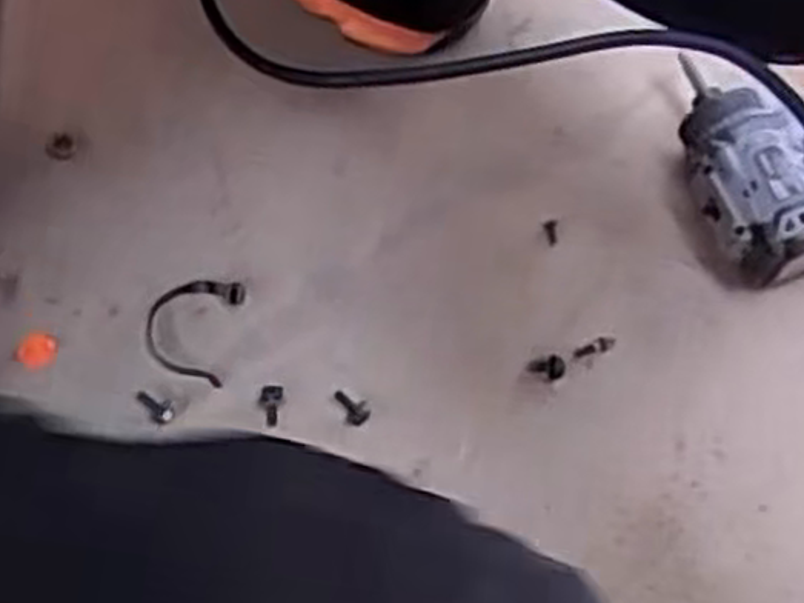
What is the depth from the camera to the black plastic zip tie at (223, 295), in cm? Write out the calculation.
Edges: (211, 279), (184, 377)
True size across the view ≈ 5.6 cm
Apparent size = sqrt((211 - 184)^2 + (377 - 279)^2) = 102 px
Focal length ≈ 1150 px
Distance from the camera = focal length * true size / apparent size = 1150 * 5.6 / 102 = 63.1 cm
